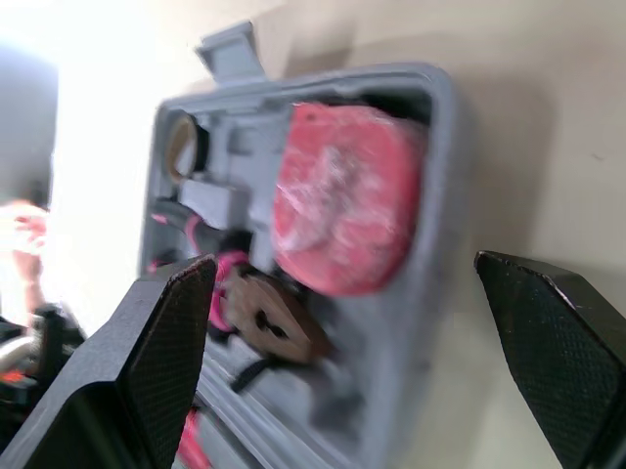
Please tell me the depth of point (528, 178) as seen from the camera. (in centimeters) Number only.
9.2
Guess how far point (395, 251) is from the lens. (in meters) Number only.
0.097
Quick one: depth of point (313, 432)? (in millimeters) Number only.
127
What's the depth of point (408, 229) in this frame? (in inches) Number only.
3.8
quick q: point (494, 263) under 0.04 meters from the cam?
Nope.
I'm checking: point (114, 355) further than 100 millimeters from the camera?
Nope.
